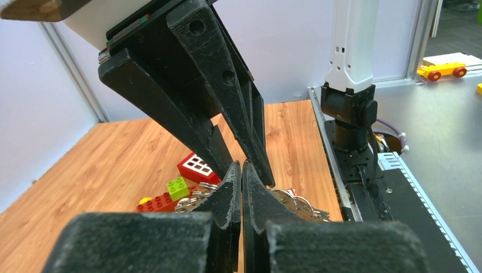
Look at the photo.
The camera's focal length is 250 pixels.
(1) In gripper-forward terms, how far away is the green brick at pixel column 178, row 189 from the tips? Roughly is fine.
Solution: approx. 12 centimetres
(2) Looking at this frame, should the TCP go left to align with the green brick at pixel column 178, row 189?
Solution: yes
